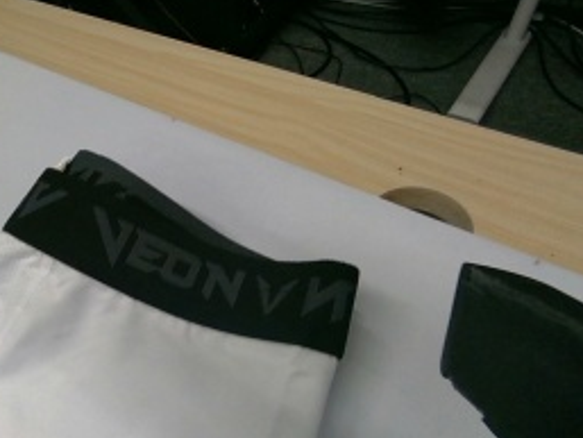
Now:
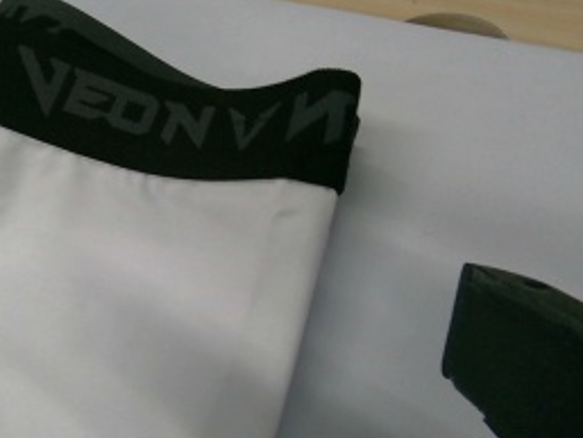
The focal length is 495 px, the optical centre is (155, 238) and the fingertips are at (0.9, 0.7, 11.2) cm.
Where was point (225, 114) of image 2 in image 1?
[254, 280]
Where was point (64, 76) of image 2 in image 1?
[128, 234]
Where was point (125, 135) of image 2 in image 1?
[174, 287]
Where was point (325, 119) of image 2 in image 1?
[332, 303]
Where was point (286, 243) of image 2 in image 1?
[298, 400]
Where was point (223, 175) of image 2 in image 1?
[251, 333]
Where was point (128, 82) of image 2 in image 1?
[178, 243]
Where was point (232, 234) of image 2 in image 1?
[255, 383]
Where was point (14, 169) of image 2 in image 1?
[82, 304]
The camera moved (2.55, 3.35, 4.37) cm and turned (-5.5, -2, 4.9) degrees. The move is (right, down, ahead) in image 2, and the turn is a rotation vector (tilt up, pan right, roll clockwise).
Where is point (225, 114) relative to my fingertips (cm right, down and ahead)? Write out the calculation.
Same point in image 1: (254, 280)
Lens distortion: small
With the camera's turn undone = (254, 280) rotated by (5.5, 2, -4.9) degrees = (273, 223)
Disparity in y = 223 − 114 = 109 px
Pixels from centre = 223 − 238 = -15 px
Depth = (focal length × move down − pixels from centre × move ahead) ÷ disparity = (495 × 3.35 − (-15) × 4.37) ÷ 109 = (1658.25 − (-65.55)) ÷ 109 = 1723.8 ÷ 109 = 15.8 cm
Right of the camera = (x − centre x) × depth ÷ focal length = (225 − 155) × 15.8 ÷ 495 = 2.2 cm
Down from the camera = (y − centre y) × depth ÷ focal length = (114 − 238) × 15.8 ÷ 495 = -4.0 cm
Offset = (right, down, depth) − fingertips = (2.2, -4.0, 15.8) − (0.9, 0.7, 11.2) = (1.3, -4.7, 4.6) cm
Between the fingers? no
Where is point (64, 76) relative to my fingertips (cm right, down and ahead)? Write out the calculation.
Same point in image 1: (128, 234)
Lens distortion: small
With the camera's turn undone = (128, 234) rotated by (5.5, 2, -4.9) degrees = (143, 188)
Disparity in y = 188 − 76 = 112 px
Pixels from centre = 188 − 238 = -50 px
Depth = (focal length × move down − pixels from centre × move ahead) ÷ disparity = (495 × 3.35 − (-50) × 4.37) ÷ 112 = (1658.25 − (-218.5)) ÷ 112 = 1876.75 ÷ 112 = 16.8 cm
Right of the camera = (x − centre x) × depth ÷ focal length = (64 − 155) × 16.8 ÷ 495 = -3.1 cm
Down from the camera = (y − centre y) × depth ÷ focal length = (76 − 238) × 16.8 ÷ 495 = -5.5 cm
Offset = (right, down, depth) − fingertips = (-3.1, -5.5, 16.8) − (0.9, 0.7, 11.2) = (-4.0, -6.2, 5.6) cm
Between the fingers? no
